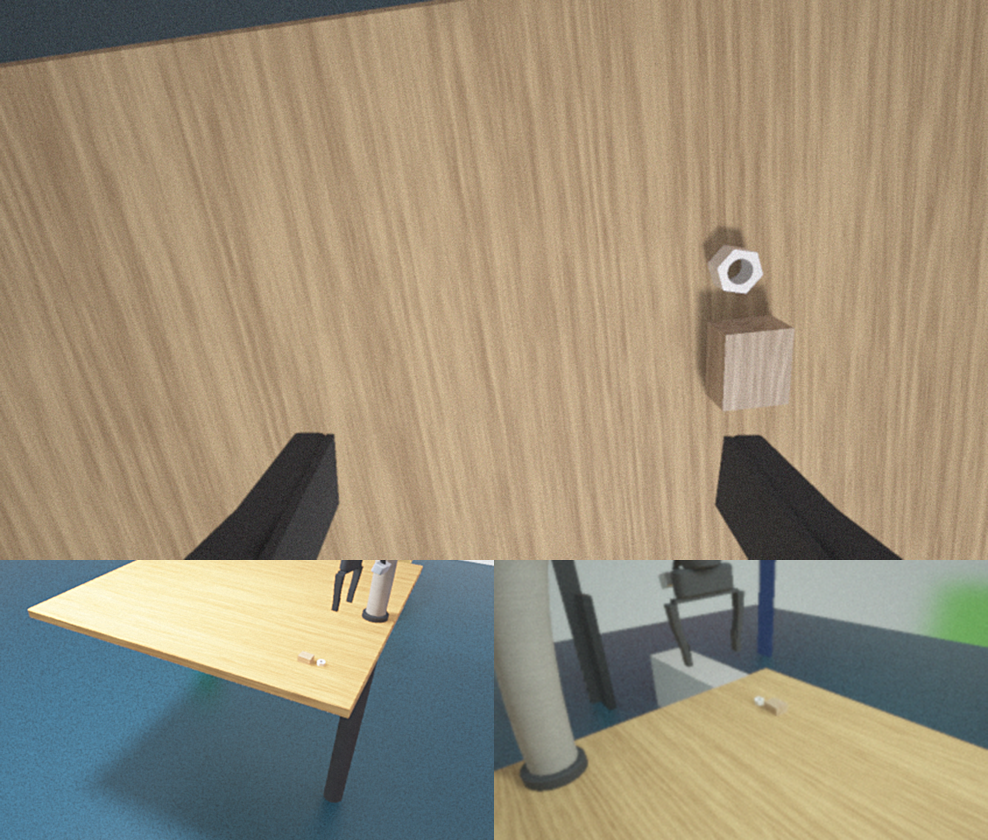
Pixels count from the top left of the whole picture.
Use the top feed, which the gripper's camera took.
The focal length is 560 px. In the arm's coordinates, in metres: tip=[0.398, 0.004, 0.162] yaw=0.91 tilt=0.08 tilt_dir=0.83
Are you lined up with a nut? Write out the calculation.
Nut: at (746, 273)
Spot straight below the gripper: (486, 298)
Offset right in the picture ≈ 0.121 m
Offset up in the picture ≈ 0.013 m
Picture right, in the arm's axes = (cos(yaw), sin(yaw)) = (cos(0.91), sin(0.91)) = (0.614, 0.790)
Picture up, in the arm's axes = (-sin(yaw), cos(yaw)) = (-0.790, 0.614)
Move = offset right × picture right + offset up × picture up = 0.121 × (0.614, 0.790) + 0.013 × (-0.790, 0.614) = (0.064, 0.104) m
Target = tip + move = (0.398, 0.004) + (0.064, 0.104) = (0.462, 0.108) m
Distance to move = √(0.064² + 0.104²) = 0.122 m
Lined up (within 0.02 m)? 0.122 ≥ 0.02, so no
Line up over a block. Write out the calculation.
Block: at (748, 361)
Spot straight below the gripper: (486, 298)
Offset right in the picture ≈ 0.119 m
Offset up in the picture ≈ -0.026 m
Picture right, in the arm's axes = (cos(yaw), sin(yaw)) = (cos(0.91), sin(0.91)) = (0.614, 0.790)
Picture up, in the arm's axes = (-sin(yaw), cos(yaw)) = (-0.790, 0.614)
Move = offset right × picture right + offset up × picture up = 0.119 × (0.614, 0.790) + (-0.026) × (-0.790, 0.614) = (0.094, 0.078) m
Target = tip + move = (0.398, 0.004) + (0.094, 0.078) = (0.492, 0.082) m
Distance to move = √(0.094² + 0.078²) = 0.122 m
Lined up before the move (within 0.02 m)? 0.122 ≥ 0.02, so no
